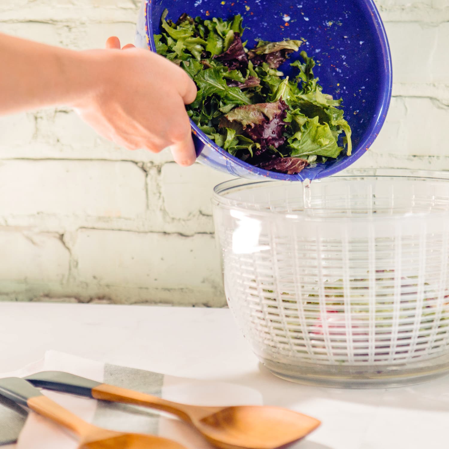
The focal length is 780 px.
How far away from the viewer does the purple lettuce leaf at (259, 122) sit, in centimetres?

72.3

